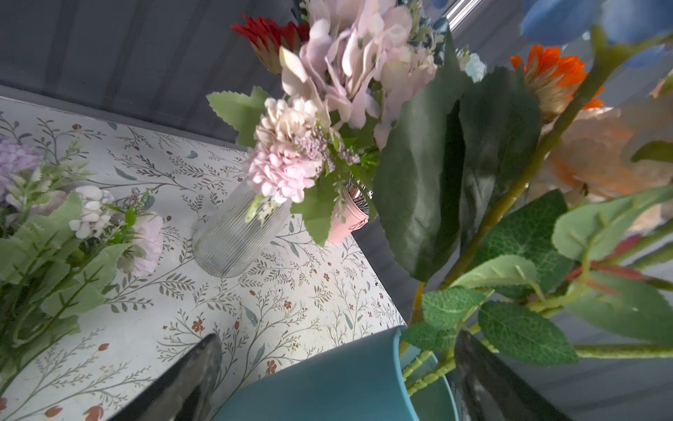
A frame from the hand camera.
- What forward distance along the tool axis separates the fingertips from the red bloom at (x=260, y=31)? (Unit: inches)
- ~6.6 inches
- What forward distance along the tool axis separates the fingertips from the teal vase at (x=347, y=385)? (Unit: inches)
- ~1.1 inches
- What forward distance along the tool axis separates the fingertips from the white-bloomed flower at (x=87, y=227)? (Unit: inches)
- ~3.9 inches
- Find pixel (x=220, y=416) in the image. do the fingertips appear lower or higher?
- Higher
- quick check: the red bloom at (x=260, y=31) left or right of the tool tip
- Left
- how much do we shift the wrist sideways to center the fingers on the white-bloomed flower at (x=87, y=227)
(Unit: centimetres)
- Left by 19.9 centimetres
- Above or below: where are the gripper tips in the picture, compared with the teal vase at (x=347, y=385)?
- Above
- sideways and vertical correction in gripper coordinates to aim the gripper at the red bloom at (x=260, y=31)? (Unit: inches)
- Left by 2.4 inches, then up by 4.8 inches
